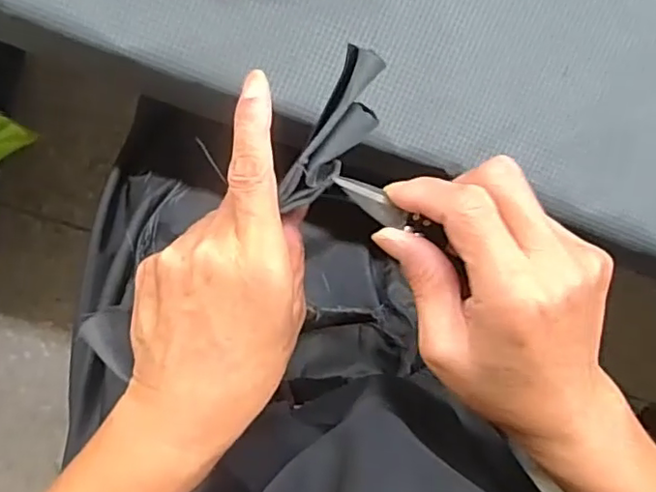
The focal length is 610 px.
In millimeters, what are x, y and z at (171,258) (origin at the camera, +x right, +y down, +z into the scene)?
(-63, 5, 244)

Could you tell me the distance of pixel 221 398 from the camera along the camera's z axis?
0.784 ft

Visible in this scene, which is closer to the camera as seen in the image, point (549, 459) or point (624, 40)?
point (549, 459)

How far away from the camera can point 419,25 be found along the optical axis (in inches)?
13.81

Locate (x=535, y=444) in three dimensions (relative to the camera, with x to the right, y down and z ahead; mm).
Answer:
(84, 80, 247)

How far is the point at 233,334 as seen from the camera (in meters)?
0.24

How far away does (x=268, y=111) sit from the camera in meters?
0.24

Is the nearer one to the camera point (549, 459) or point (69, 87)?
point (549, 459)

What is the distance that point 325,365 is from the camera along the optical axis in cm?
39.9

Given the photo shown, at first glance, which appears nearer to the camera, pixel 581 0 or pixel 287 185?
pixel 287 185

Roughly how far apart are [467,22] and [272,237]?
203 millimetres

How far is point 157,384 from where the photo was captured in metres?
0.24

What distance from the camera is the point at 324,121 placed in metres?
0.25

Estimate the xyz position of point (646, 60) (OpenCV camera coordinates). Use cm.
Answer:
(19.1, -11.2, 36.5)

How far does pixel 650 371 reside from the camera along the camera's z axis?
134.7cm

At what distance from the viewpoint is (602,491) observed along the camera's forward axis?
250 mm

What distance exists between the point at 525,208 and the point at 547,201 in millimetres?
174

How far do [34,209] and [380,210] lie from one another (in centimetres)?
110.8

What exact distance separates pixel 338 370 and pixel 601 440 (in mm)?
181

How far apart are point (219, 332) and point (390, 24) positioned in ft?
0.69

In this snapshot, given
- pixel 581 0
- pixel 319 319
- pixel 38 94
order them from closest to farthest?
pixel 581 0
pixel 319 319
pixel 38 94

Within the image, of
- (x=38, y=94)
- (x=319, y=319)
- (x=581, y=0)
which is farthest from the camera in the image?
(x=38, y=94)

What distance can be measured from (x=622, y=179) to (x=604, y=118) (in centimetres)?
3.9
